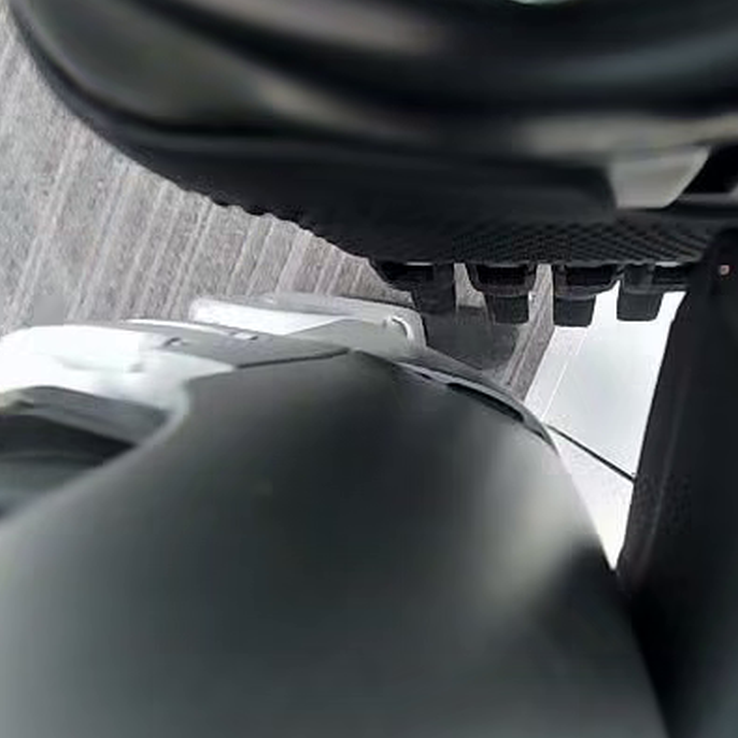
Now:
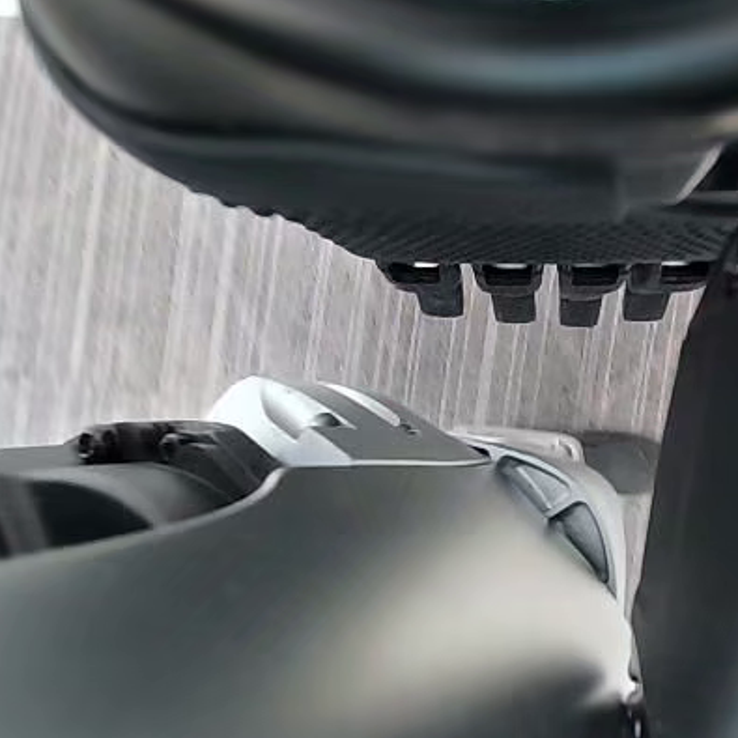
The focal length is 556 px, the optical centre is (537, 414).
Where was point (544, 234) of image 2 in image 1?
on the gripper
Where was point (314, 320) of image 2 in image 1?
hidden
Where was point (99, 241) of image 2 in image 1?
out of view
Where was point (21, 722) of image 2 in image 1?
out of view
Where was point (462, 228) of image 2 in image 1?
on the gripper
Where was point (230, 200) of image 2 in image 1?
on the gripper
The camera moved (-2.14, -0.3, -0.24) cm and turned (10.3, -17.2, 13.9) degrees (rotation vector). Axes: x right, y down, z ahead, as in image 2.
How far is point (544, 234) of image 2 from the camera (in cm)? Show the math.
Match in image 1: it moves with the camera, so can't triangulate
Depth ≈ 7.5 cm
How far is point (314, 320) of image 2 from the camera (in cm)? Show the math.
Match in image 1: hidden, so can't triangulate
Depth ≈ 62.1 cm
